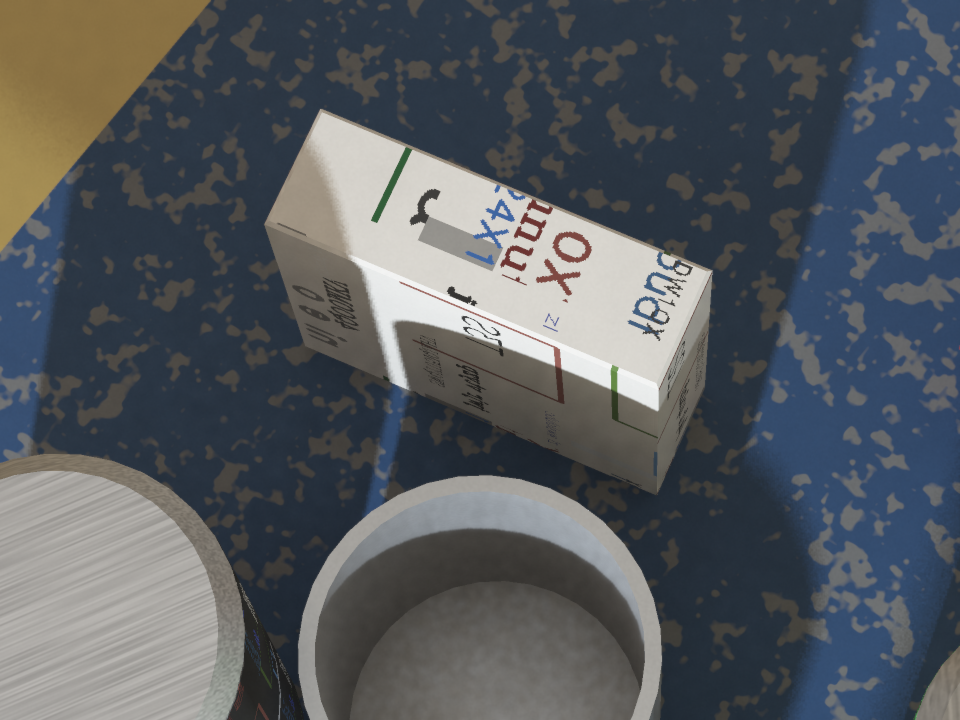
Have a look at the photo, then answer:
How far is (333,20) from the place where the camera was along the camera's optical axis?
74.6 cm

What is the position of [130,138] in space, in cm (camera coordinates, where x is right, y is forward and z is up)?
(-7.4, 74.0, 4.7)

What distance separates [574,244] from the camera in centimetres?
64.2

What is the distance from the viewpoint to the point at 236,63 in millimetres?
744

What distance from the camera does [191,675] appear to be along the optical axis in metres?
0.584

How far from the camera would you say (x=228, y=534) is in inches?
28.18

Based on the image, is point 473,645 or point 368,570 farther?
point 473,645

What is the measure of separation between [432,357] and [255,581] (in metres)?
0.064

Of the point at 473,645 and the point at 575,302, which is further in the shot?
the point at 473,645

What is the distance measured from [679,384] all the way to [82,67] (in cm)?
110.8

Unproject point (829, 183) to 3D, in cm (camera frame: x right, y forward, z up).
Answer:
(7.3, 73.1, 3.7)

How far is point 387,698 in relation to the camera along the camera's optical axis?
70.1 cm

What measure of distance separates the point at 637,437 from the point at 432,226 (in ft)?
0.209

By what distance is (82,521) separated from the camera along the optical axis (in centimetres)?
59.2

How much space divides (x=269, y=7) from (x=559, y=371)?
136 mm

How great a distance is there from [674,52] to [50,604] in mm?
217

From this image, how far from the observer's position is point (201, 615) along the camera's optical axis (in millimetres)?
587

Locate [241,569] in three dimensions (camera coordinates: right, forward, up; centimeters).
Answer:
(-4.9, 71.4, -4.3)

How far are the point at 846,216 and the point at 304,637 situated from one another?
169 mm

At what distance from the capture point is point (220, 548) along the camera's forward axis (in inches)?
23.37

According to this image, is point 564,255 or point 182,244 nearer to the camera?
point 564,255
